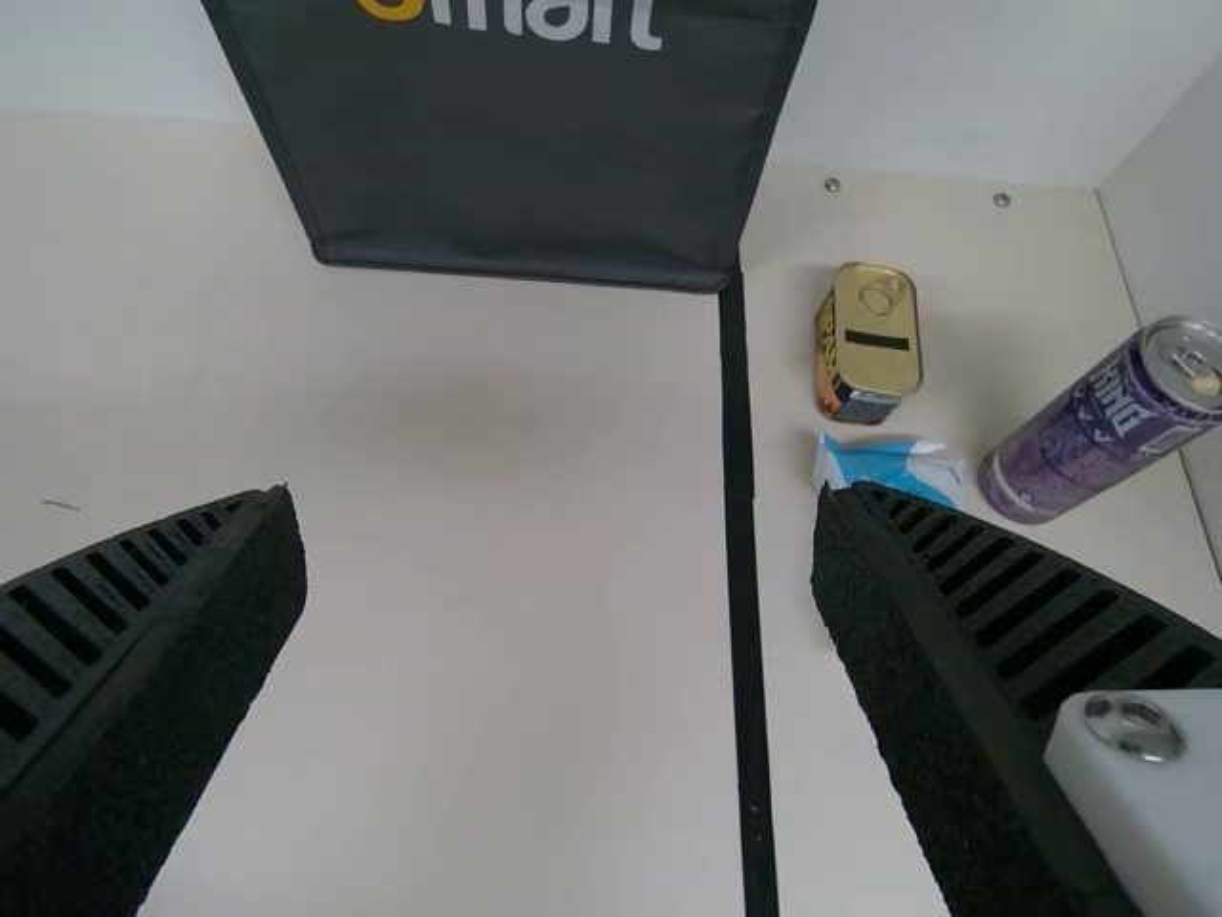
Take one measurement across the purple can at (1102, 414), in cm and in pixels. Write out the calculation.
Actual span ≈ 5.8 cm
Endpoints: (1080, 377), (1136, 472)
Apparent span = √((1136 − 1080)² + (472 − 377)²) = 110 px
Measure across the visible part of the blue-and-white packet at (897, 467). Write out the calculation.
Actual span ≈ 8.7 cm
Endpoints: (816, 456), (967, 477)
Apparent span = √((967 − 816)² + (477 − 456)²) = 152 px
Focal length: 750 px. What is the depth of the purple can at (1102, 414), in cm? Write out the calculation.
Depth = focal length × actual span ÷ apparent span = 750 × 5.8 ÷ 110 = 39.5 cm
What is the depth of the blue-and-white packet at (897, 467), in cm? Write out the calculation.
Depth = focal length × actual span ÷ apparent span = 750 × 8.7 ÷ 152 = 42.9 cm
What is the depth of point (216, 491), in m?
0.451
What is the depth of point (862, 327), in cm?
47.8
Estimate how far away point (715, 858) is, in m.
0.385
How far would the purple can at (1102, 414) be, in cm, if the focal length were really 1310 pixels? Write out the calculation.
Depth = focal length × actual span ÷ apparent span = 1310 × 5.8 ÷ 110 = 69.1 cm
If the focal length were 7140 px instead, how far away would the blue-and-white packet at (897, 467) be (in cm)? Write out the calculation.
Depth = focal length × actual span ÷ apparent span = 7140 × 8.7 ÷ 152 = 408.7 cm
